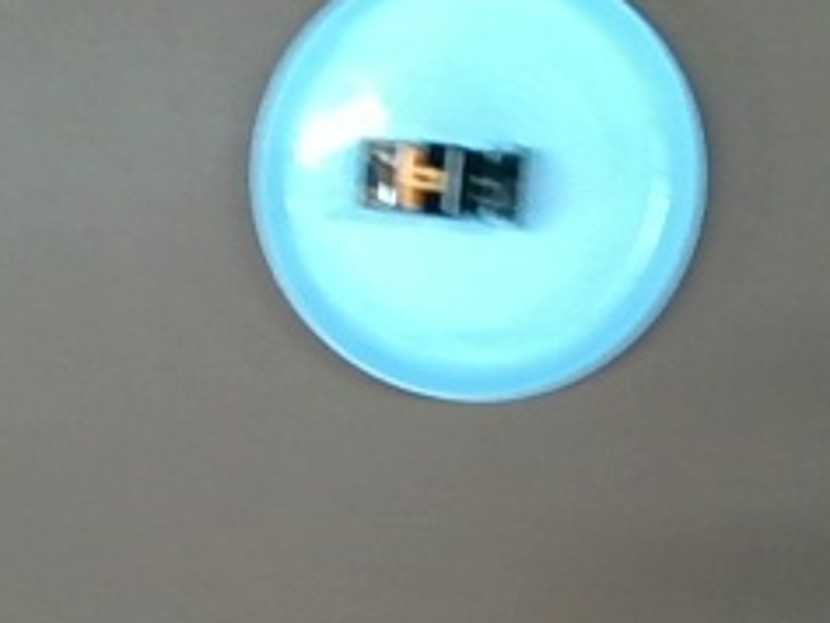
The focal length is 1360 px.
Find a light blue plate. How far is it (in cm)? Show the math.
Pixel: (492, 50)
Edge pixels: (318, 13), (640, 335)
Span in pixels = √((640 − 318)² + (335 − 13)²) = 455 px
Actual span ≈ 18.8 cm
Distance from the camera = focal length × actual span / span in pixels = 1360 × 18.8 / 455 = 56.2 cm
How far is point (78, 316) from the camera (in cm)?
60.9
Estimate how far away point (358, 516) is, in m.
0.611
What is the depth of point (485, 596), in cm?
61.1
